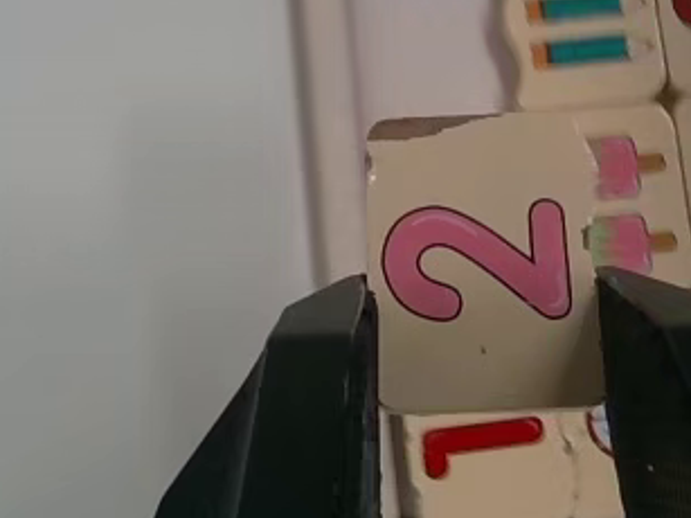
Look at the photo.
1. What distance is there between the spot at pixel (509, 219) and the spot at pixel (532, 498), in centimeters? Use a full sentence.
The straight-line distance between the spot at pixel (509, 219) and the spot at pixel (532, 498) is 7.3 centimeters.
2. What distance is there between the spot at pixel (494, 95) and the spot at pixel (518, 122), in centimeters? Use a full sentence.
The straight-line distance between the spot at pixel (494, 95) and the spot at pixel (518, 122) is 5.8 centimeters.
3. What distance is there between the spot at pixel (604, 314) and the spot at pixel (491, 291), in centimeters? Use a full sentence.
The straight-line distance between the spot at pixel (604, 314) and the spot at pixel (491, 291) is 1.3 centimeters.
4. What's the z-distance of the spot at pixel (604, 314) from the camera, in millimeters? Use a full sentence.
The distance between the lens and the spot at pixel (604, 314) is 98 millimeters.
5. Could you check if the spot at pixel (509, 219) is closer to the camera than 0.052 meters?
no
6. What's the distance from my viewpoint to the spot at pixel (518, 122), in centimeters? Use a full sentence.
The distance between the lens and the spot at pixel (518, 122) is 10.4 centimeters.
